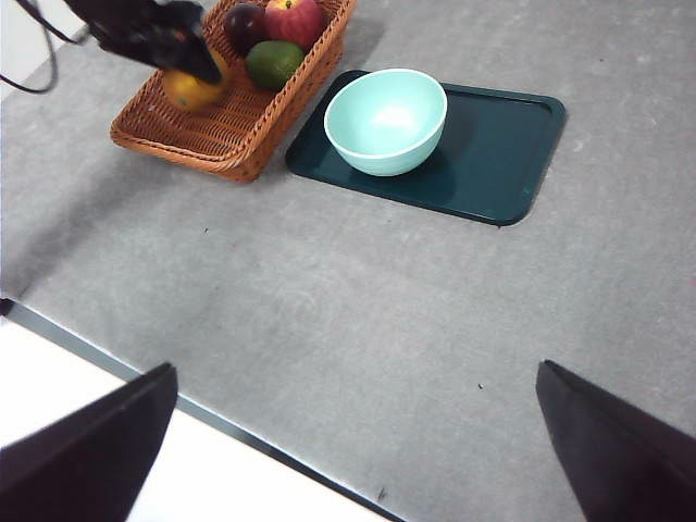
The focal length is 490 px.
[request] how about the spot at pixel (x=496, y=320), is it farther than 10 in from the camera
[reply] yes
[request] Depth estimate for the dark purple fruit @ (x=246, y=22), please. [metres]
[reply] 0.594 m
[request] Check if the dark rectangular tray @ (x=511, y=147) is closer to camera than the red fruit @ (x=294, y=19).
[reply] yes
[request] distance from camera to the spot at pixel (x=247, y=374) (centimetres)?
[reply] 42.6 cm
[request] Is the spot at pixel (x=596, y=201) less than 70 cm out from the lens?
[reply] yes
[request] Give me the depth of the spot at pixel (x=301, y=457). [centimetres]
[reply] 38.0 cm
